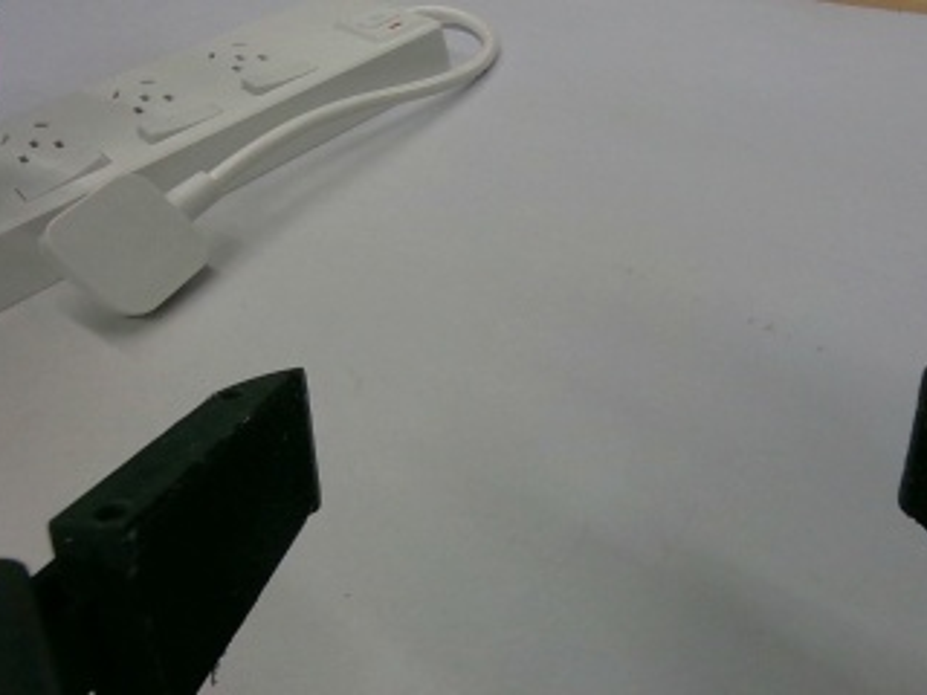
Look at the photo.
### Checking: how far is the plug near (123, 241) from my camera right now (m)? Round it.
Around 0.19 m

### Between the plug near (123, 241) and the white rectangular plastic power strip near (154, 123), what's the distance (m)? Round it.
Around 0.07 m

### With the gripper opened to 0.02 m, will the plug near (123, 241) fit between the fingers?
No

